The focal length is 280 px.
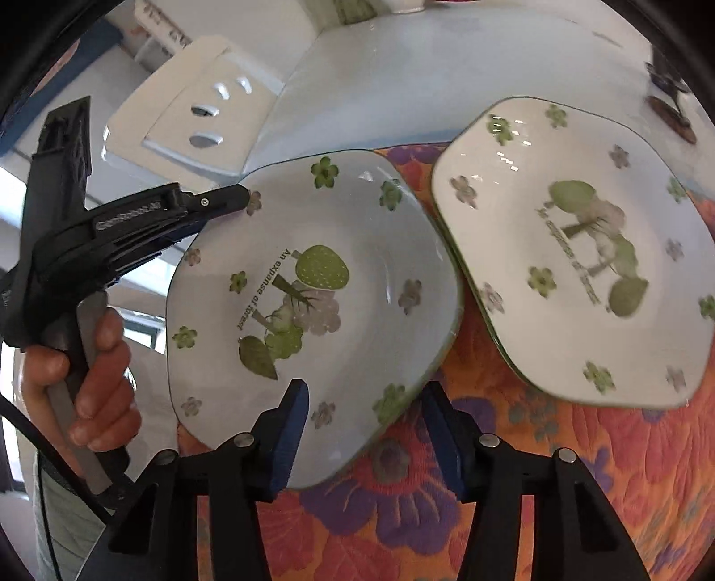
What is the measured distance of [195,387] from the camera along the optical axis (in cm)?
15.7

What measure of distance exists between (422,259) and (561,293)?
3.03 inches

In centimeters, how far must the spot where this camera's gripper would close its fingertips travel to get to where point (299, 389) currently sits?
3.4

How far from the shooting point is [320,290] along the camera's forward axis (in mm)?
163

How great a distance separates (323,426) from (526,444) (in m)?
0.106

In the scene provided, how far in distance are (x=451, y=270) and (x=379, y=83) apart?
0.882 ft

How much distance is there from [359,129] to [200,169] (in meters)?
0.223

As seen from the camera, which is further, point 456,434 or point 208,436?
point 208,436

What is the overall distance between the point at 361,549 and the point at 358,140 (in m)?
0.300

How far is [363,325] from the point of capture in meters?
0.145

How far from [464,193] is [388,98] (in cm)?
17.8

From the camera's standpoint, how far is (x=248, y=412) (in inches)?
5.96

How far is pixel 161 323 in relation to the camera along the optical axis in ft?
0.902

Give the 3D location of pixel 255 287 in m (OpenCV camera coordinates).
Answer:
(-0.072, -0.021, 0.181)

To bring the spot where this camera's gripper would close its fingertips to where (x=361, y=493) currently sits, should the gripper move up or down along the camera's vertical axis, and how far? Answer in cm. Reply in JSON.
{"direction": "down", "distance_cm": 6.0}

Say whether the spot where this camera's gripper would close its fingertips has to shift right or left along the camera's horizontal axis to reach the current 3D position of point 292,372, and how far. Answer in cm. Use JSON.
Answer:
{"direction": "left", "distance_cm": 4.1}

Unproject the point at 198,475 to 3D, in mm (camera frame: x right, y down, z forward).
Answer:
(-48, 47, 61)

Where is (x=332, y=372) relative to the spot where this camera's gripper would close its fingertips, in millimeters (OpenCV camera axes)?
(-16, -7, 17)

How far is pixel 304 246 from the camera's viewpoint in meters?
0.173

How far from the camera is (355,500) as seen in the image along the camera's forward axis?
129mm

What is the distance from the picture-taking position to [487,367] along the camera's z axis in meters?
0.124

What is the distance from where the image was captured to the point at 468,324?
0.133 meters

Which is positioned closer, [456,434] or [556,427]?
[456,434]

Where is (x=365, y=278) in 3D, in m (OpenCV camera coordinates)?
(0.003, -0.021, 0.151)

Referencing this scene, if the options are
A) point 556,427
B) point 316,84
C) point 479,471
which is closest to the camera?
point 479,471

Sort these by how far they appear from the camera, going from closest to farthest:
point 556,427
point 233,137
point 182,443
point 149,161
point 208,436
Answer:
point 556,427 < point 208,436 < point 182,443 < point 149,161 < point 233,137

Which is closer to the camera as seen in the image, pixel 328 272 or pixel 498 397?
pixel 498 397
